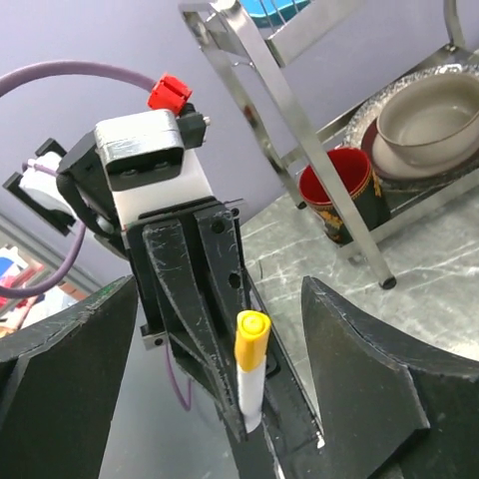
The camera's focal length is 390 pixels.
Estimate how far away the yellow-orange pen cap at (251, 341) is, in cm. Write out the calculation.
Actual size ≈ 1.2 cm
Opposite edges: (236, 339), (267, 343)
Size in the image = √((267 - 236)² + (343 - 339)²) = 31 px
Depth = focal length × actual size / size in the image = 390 × 1.2 / 31 = 15.1 cm
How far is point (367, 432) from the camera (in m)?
0.075
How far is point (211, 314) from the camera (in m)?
0.223
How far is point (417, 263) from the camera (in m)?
0.540
